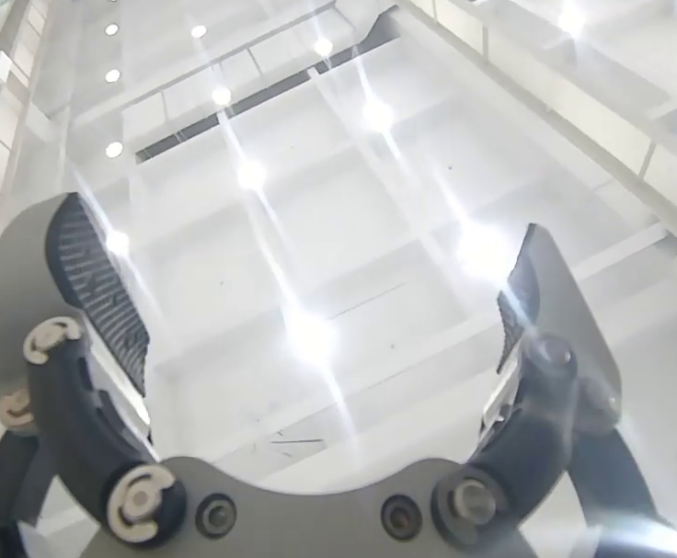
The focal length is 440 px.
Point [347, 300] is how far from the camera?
approximately 6.46 m
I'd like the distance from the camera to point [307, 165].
approximately 7.31 m
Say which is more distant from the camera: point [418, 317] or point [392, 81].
point [392, 81]
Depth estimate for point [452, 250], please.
approximately 6.43 m
